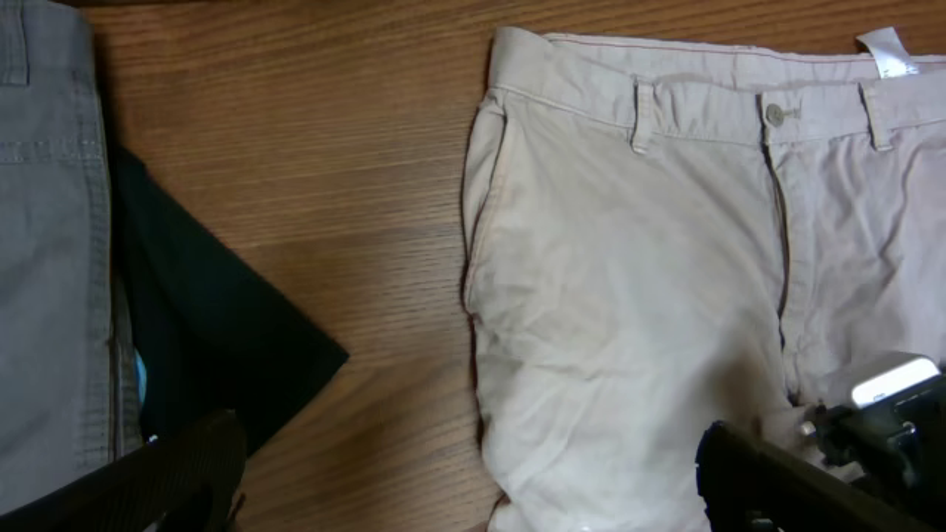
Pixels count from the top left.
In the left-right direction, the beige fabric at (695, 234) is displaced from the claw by 0.16 m to the right.
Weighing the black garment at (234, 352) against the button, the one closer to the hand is the black garment.
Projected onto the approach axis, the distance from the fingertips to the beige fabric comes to 0.26 m.
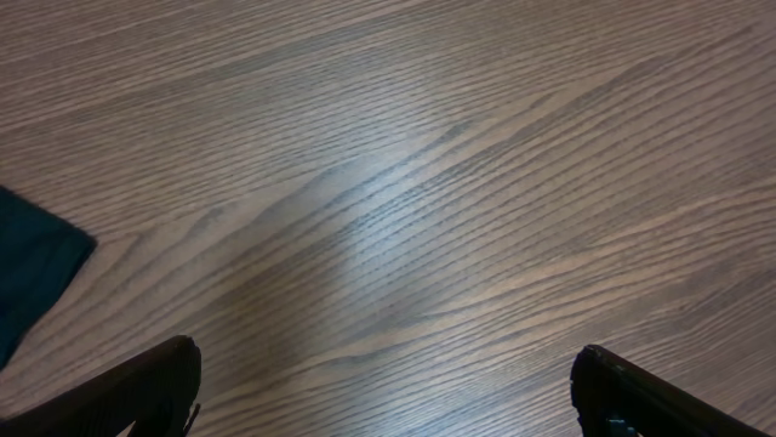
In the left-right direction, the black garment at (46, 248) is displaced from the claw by 0.22 m to the left.
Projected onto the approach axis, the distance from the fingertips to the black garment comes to 0.14 m.
